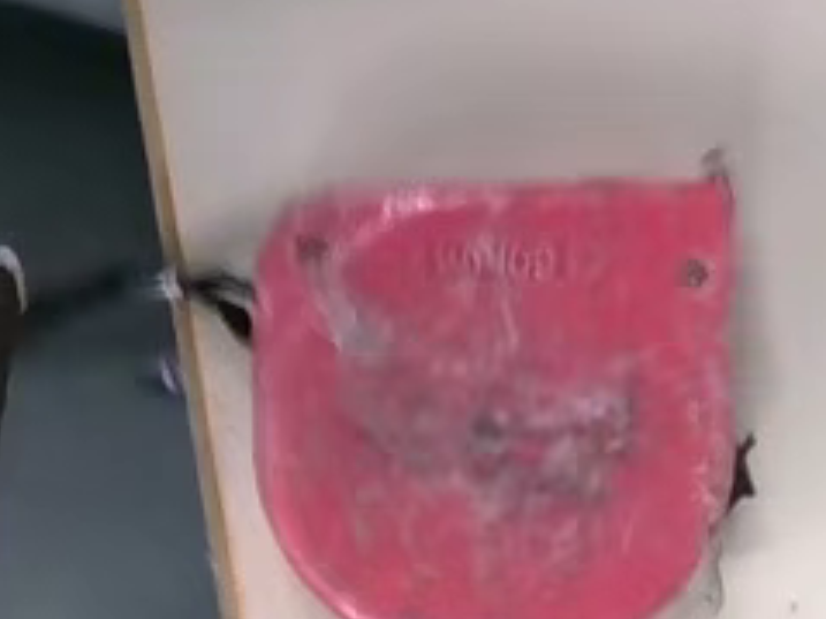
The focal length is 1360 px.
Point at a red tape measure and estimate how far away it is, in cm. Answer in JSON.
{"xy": [492, 416], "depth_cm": 16.0}
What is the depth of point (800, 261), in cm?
17.4
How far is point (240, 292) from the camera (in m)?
0.175
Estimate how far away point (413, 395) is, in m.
0.161
